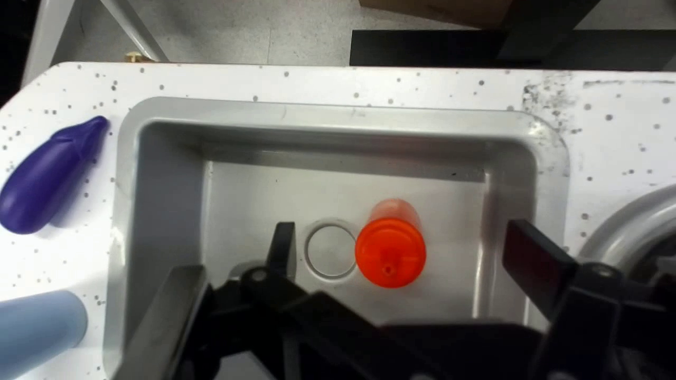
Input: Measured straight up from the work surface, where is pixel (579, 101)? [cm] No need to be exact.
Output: 0
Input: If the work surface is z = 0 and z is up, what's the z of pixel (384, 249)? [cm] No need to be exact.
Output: 3
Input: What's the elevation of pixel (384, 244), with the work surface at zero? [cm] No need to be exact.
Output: 3
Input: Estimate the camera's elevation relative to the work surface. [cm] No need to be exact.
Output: 21
